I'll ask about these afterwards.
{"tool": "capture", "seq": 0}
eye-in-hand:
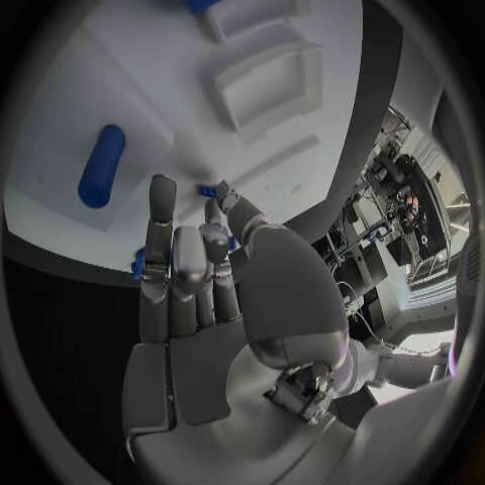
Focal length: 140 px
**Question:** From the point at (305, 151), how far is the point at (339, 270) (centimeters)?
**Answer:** About 129.7 centimeters

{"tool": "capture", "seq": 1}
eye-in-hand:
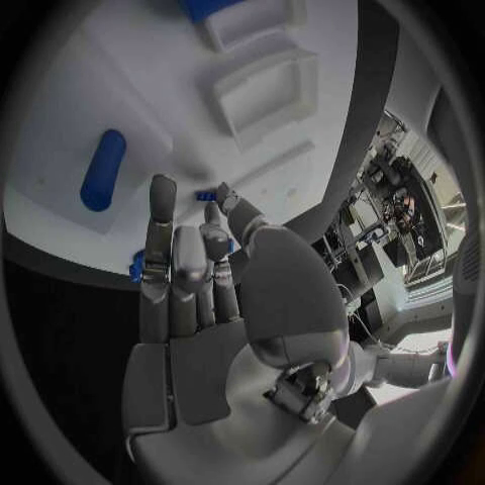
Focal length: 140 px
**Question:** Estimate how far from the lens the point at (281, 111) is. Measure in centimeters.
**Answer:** About 8.7 centimeters

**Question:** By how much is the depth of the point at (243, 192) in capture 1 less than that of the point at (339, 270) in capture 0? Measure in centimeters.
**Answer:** 89.5 centimeters

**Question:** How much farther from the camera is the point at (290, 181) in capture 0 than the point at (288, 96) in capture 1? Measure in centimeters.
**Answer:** 8.0 centimeters

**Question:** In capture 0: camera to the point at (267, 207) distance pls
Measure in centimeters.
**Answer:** About 19.6 centimeters

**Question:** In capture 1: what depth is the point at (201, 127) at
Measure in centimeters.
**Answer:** About 8.6 centimeters

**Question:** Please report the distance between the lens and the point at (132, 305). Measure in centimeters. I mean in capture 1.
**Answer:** About 28.2 centimeters

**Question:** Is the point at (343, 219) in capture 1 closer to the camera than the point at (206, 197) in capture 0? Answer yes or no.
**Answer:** No

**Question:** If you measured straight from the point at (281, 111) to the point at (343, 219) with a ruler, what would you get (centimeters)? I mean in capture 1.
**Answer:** About 153.4 centimeters

